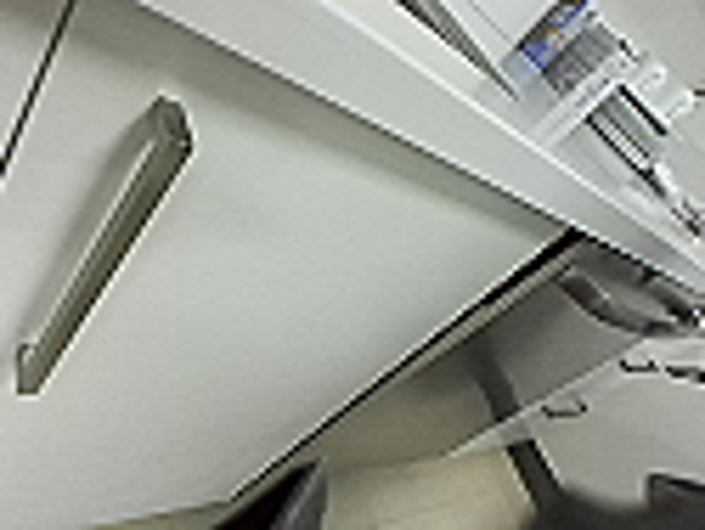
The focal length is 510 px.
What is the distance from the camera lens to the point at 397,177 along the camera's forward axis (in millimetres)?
387

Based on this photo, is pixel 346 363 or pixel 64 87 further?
pixel 346 363

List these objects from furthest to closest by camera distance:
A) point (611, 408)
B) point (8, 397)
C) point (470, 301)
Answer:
point (611, 408) → point (470, 301) → point (8, 397)

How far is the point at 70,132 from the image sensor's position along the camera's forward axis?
0.270m

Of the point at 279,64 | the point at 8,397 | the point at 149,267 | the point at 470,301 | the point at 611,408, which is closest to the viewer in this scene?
the point at 279,64

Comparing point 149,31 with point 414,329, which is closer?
point 149,31

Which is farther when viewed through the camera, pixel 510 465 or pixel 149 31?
pixel 510 465

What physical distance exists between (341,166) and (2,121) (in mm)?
186

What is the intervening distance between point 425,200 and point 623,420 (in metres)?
1.475

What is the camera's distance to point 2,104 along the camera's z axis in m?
0.248

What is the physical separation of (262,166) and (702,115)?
166.9 centimetres

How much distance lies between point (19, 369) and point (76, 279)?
0.384ft

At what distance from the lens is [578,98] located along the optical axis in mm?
1131

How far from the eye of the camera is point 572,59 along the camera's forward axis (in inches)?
45.36

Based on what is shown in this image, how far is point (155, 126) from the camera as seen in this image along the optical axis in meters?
0.266

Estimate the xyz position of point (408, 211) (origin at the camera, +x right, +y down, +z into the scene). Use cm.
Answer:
(4.8, -4.5, 42.8)

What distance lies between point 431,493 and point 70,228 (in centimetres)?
129.1

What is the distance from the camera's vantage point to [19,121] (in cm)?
25.8

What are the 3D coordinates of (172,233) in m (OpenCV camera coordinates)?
(-0.120, -0.021, 0.355)

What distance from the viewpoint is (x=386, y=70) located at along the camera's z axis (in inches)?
10.12

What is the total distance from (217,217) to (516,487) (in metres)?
1.615

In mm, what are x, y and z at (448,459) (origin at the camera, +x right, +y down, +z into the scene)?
(287, 582, 1514)

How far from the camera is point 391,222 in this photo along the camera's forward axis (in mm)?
434
